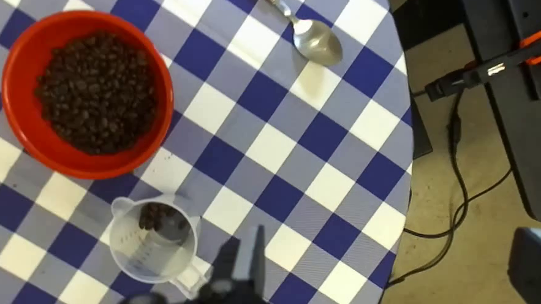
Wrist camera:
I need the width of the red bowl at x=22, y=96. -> About 15.8cm.
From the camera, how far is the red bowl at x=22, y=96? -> About 44.5cm.
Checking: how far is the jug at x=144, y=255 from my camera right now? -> About 49.7cm.
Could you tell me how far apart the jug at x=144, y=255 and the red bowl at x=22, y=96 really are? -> About 20.0cm.
